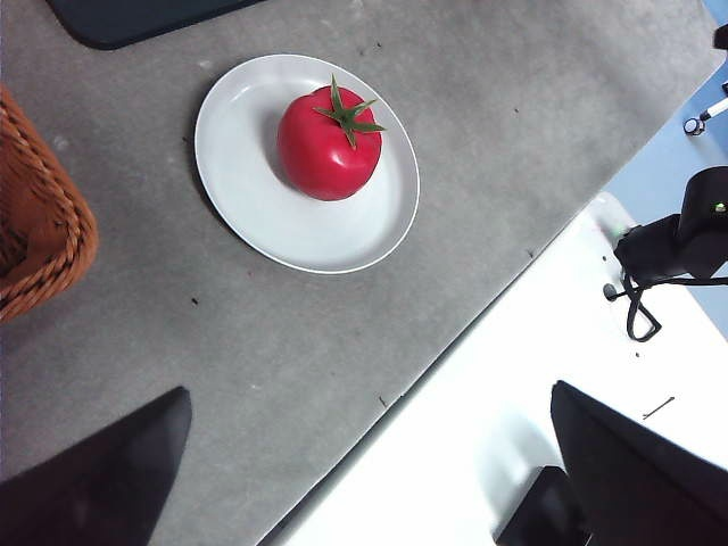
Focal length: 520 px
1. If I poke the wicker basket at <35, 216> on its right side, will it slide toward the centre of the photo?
no
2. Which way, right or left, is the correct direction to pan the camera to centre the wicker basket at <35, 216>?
left
